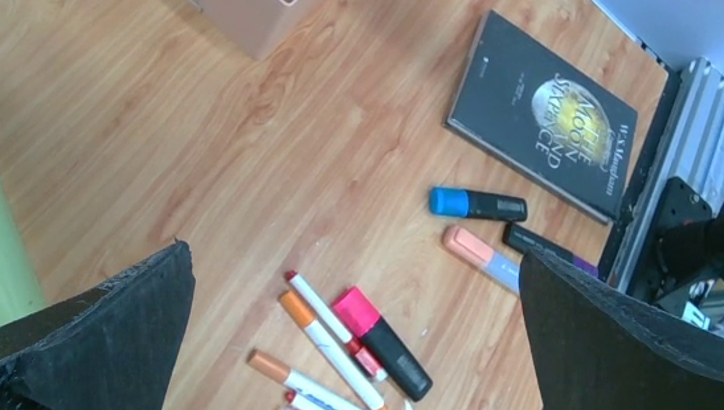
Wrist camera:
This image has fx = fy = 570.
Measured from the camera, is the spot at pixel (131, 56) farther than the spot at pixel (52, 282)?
yes
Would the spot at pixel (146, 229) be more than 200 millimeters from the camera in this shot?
yes
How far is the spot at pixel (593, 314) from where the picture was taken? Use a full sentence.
Along the camera's viewing axis, the spot at pixel (593, 314) is 103 millimeters out.
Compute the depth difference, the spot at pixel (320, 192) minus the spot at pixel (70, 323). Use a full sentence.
From the viewpoint, the spot at pixel (320, 192) is farther than the spot at pixel (70, 323) by approximately 399 millimeters.
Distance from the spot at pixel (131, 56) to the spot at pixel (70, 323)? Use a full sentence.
The spot at pixel (70, 323) and the spot at pixel (131, 56) are 410 millimeters apart.
